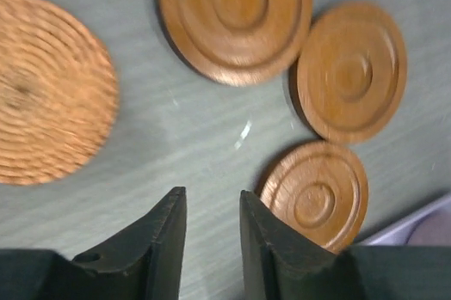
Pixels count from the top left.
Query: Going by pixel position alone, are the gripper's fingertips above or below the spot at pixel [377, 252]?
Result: above
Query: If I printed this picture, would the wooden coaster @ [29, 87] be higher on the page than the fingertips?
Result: yes
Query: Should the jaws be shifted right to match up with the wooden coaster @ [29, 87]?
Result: no
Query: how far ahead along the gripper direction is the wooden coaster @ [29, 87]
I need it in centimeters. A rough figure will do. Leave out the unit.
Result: 7
